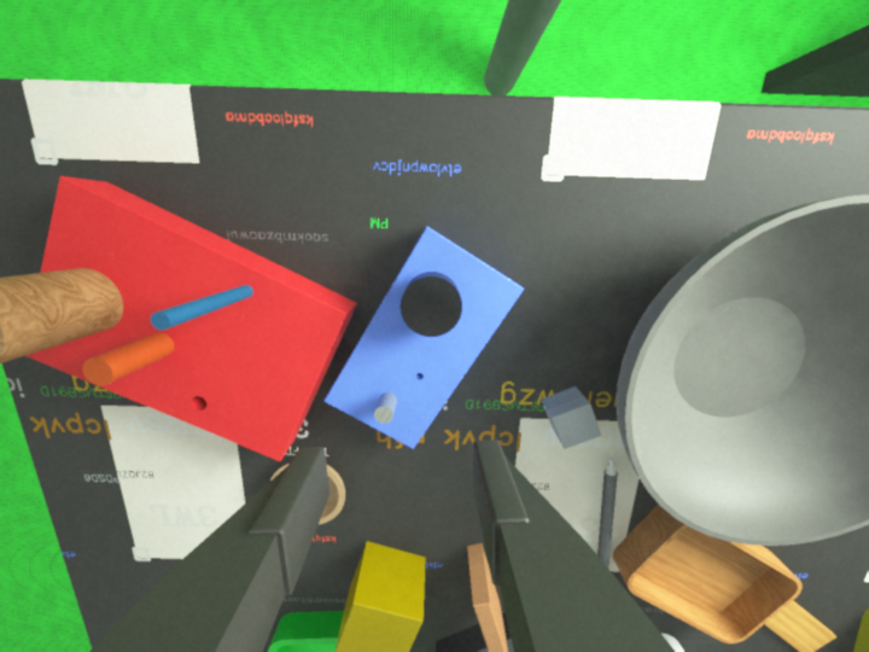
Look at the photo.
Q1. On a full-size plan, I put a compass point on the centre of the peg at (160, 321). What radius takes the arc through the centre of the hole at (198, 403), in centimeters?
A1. 7.8 cm

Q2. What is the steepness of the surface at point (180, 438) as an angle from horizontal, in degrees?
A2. 0°

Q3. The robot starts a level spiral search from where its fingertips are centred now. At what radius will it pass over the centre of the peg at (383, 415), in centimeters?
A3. 3.2 cm

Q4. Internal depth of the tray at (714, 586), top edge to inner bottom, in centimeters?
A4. 2.0 cm

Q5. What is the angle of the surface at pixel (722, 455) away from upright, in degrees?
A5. 62°

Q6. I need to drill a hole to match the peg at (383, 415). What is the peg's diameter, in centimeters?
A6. 1.1 cm

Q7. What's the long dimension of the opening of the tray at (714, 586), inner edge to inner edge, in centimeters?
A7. 10.8 cm

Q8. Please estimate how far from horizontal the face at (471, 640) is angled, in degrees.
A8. 90°

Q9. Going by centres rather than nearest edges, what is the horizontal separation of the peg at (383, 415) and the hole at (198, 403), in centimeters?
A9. 11.3 cm

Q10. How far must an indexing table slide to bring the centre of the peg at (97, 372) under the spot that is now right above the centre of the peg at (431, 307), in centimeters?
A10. 15.7 cm

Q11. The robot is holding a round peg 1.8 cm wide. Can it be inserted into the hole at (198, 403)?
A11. nope

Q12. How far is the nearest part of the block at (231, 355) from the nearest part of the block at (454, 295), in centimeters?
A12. 0.8 cm

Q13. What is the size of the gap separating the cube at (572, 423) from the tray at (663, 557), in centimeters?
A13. 9.5 cm

